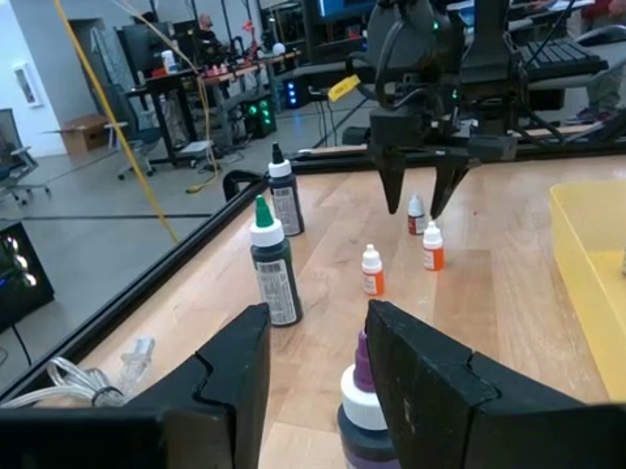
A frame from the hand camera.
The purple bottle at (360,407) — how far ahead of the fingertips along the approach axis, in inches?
Roughly 2.9 inches.
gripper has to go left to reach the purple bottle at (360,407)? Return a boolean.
false
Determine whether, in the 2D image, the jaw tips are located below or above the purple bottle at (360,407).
Above.
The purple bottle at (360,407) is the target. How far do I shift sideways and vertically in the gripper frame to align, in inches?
Right: 1.3 inches and down: 3.8 inches.
